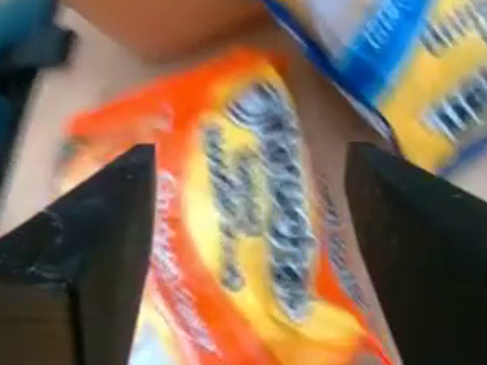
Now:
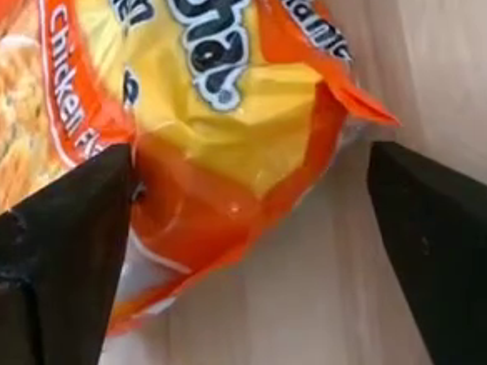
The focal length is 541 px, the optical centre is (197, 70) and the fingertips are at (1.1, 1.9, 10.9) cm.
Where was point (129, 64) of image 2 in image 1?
[239, 263]
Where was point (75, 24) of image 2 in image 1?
[182, 196]
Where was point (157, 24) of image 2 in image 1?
[262, 242]
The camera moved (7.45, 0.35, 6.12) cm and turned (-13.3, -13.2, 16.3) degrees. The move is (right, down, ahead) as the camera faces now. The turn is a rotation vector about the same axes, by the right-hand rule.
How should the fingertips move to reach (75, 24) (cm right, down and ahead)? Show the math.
Match in image 1: (182, 196)
Lens distortion: small
Corrected for the turn = (182, 196) rotated by (13.3, 13.2, -16.3) degrees = (324, 52)
Shift in x = 324 - 75 = 249 px
Pixels from centre = 324 - 197 = 127 px
Depth = (focal length × move right - pixels from centre × move ahead) / shift = (541 × 7.45 - 127 × 6.12) / 249 = (4030.45 - 777.24) / 249 = 3253.21 / 249 = 13.1 cm
Right of the camera = (x - centre x) × depth / focal length = (75 - 197) × 13.1 / 541 = -3.0 cm
Down from the camera = (y - centre y) × depth / focal length = (24 - 70) × 13.1 / 541 = -1.1 cm
From the fingertips = (right, down, depth) - fingertips = (-3.0, -1.1, 13.1) - (1.1, 1.9, 10.9) = (-4.1, -3.0, 2.2) cm
Is that point where the fingertips would close? no
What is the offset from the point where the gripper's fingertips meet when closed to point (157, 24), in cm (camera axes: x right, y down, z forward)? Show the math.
Match in image 1: (262, 242)
Lens distortion: small
Corrected for the turn = (262, 242) rotated by (13.3, 13.2, -16.3) degrees = (418, 75)
Shift in x = 418 - 157 = 261 px
Pixels from centre = 418 - 197 = 221 px
Depth = (focal length × move right - pixels from centre × move ahead) / shift = (541 × 7.45 - 221 × 6.12) / 261 = (4030.45 - 1352.52) / 261 = 2677.93 / 261 = 10.3 cm
Right of the camera = (x - centre x) × depth / focal length = (157 - 197) × 10.3 / 541 = -0.8 cm
Down from the camera = (y - centre y) × depth / focal length = (24 - 70) × 10.3 / 541 = -0.9 cm
From the fingertips = (right, down, depth) - fingertips = (-0.8, -0.9, 10.3) - (1.1, 1.9, 10.9) = (-1.9, -2.8, -0.6) cm
Is that point where the fingertips would close? no
